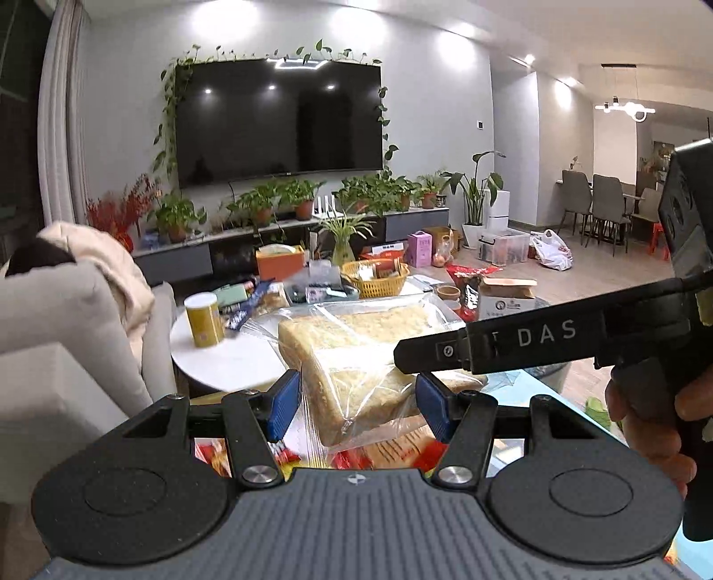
<question>Which is closer: pixel 505,337, pixel 399,476? Answer in a sentence.</question>
<answer>Of the two, pixel 505,337 and pixel 399,476, the one nearest the camera is pixel 399,476.</answer>
<question>How far away from the viewer does pixel 178,421 sit (centimetres)? Answer in a sentence.</question>
<answer>The camera is separated from pixel 178,421 by 7.7 cm.</answer>
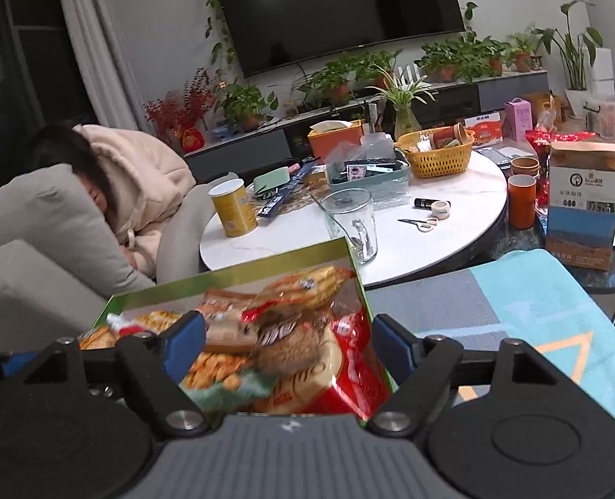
<question>Which is closer: pixel 224,164, pixel 385,252? Answer in a sentence.</question>
<answer>Of the two, pixel 224,164 and pixel 385,252, the one nearest the camera is pixel 385,252.</answer>
<question>How far away from the viewer does pixel 416,17 sit (centimetres)? Answer in a sentence.</question>
<answer>The camera is separated from pixel 416,17 by 191.1 cm.</answer>
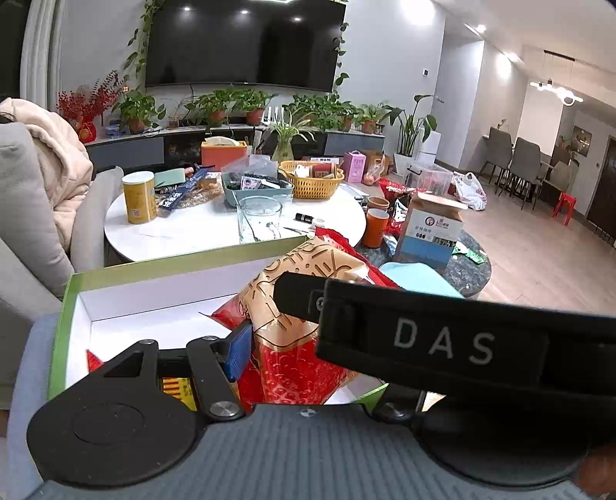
<question>Which is closer: pixel 256,147, pixel 518,67? Answer in a sentence.</question>
<answer>Of the two, pixel 256,147 and pixel 518,67, the one nearest the camera is pixel 256,147.</answer>
<question>How far away from the viewer does pixel 220,49 sit (centimetres)? Answer in a sentence.</question>
<answer>The camera is separated from pixel 220,49 by 168.5 cm.</answer>
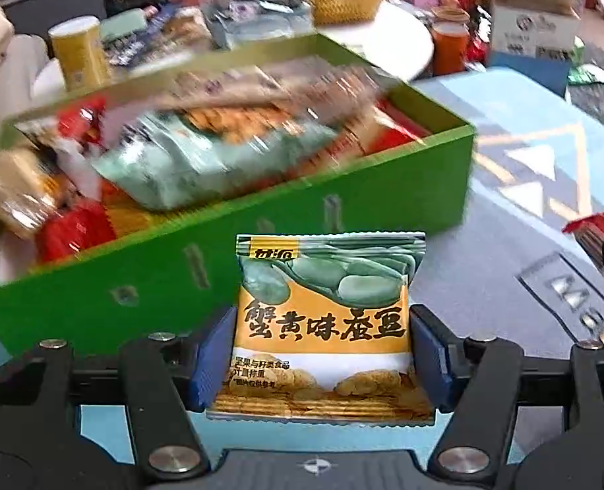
<question>Which is closer: pixel 422,98, pixel 264,363? Answer in a sentence.</question>
<answer>Of the two, pixel 422,98 and pixel 264,363, the one nearest the camera is pixel 264,363.</answer>
<question>How far away from the viewer does pixel 310,22 sit (centimetres)? Answer in a sentence.</question>
<answer>The camera is separated from pixel 310,22 by 80.2 cm.</answer>
